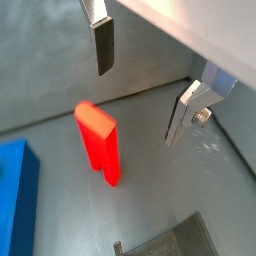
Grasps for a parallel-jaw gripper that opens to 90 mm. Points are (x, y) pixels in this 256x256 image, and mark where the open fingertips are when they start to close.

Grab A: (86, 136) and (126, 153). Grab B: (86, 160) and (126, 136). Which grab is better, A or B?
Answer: B

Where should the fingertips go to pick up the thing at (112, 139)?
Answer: [[87, 162], [120, 127]]

